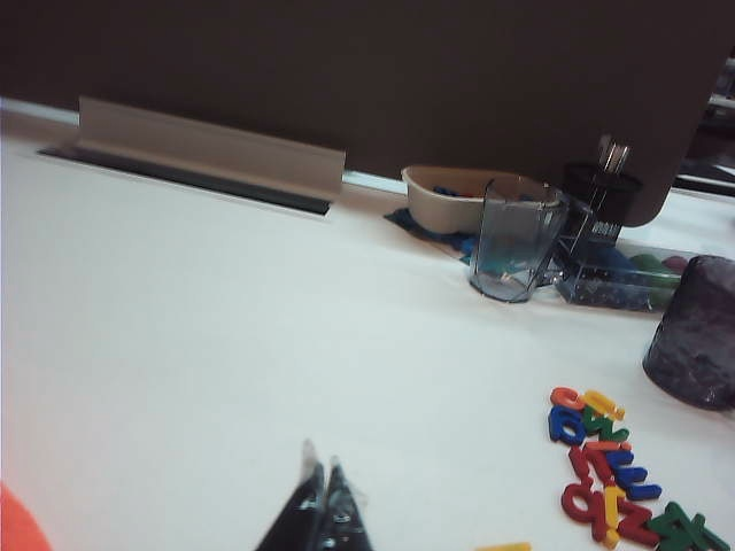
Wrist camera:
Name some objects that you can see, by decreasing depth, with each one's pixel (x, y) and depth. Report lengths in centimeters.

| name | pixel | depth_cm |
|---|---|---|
| beige plastic bowl | [435, 212] | 58.8 |
| clear plastic container | [627, 276] | 52.3 |
| dark purple cup | [690, 356] | 40.5 |
| colorful plastic letter | [565, 396] | 39.2 |
| colorful plastic letter | [602, 404] | 38.6 |
| colorful plastic letter | [566, 425] | 36.4 |
| colorful plastic letter | [594, 424] | 36.3 |
| colorful plastic letter | [603, 445] | 34.6 |
| colorful plastic letter | [580, 459] | 33.1 |
| colorful plastic letter | [612, 494] | 31.0 |
| colorful plastic letter | [594, 514] | 29.5 |
| colorful plastic letter | [632, 527] | 29.0 |

